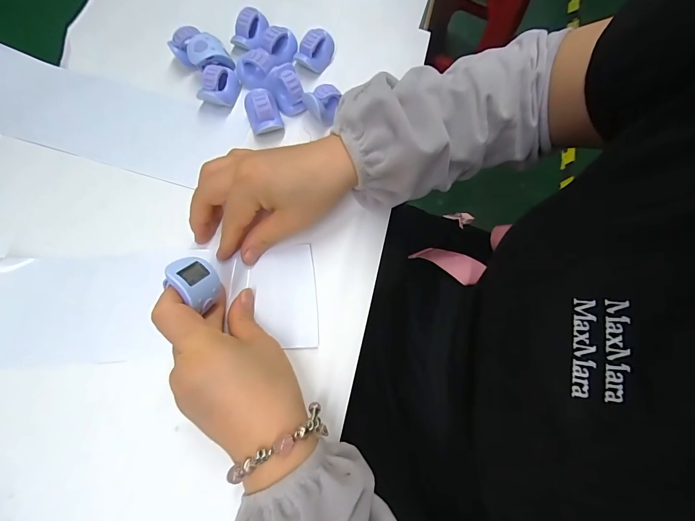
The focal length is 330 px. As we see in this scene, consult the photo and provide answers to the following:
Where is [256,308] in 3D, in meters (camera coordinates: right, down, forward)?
(-0.074, 0.039, 0.270)

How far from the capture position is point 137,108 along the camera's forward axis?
31.5 centimetres

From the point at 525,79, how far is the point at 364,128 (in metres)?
0.137

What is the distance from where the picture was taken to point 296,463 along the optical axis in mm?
189

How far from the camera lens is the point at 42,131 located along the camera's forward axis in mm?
311

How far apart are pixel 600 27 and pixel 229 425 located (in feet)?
1.271

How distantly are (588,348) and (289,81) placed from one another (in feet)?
1.007

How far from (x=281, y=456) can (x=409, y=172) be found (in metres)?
0.202

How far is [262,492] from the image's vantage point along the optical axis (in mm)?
184

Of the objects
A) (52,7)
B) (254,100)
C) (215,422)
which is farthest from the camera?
(52,7)

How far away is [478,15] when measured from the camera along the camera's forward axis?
1.224m

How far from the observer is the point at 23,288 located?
26.1 cm

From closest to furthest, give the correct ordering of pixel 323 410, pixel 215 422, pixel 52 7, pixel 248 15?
pixel 215 422 < pixel 323 410 < pixel 248 15 < pixel 52 7

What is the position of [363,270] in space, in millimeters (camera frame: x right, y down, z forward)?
(14, 8, 288)

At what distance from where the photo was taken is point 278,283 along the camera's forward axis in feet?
0.914

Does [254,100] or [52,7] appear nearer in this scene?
[254,100]

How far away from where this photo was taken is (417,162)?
0.238m

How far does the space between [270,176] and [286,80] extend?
5.26 inches

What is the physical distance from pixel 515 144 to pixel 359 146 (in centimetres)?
14.6

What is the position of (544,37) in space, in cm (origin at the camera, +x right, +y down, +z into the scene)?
(16.4, -18.6, 27.7)

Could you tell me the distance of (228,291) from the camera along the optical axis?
270mm

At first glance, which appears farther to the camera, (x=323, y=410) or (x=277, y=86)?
(x=277, y=86)
